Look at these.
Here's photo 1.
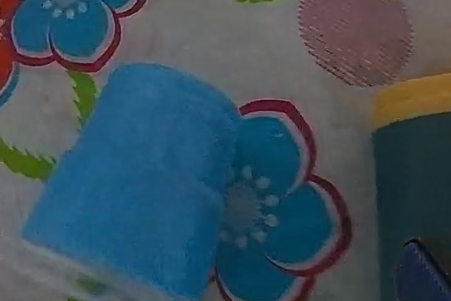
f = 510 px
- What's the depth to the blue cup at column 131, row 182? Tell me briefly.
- The z-distance from the camera to the blue cup at column 131, row 182 is 15.3 centimetres.
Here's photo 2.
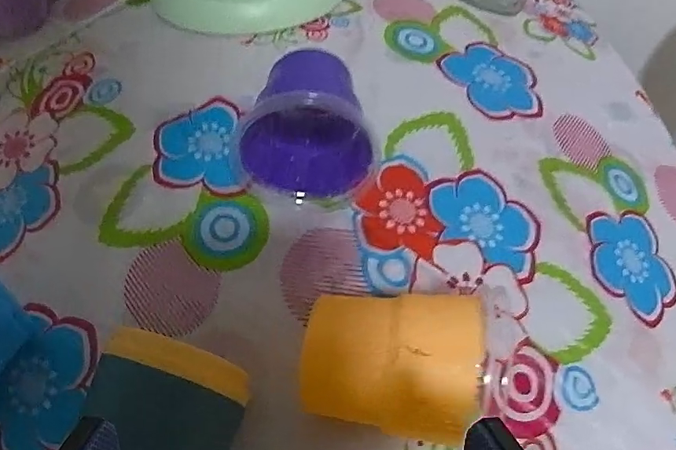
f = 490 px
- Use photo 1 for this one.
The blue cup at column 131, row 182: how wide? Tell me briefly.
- The true width of the blue cup at column 131, row 182 is 5.6 centimetres.
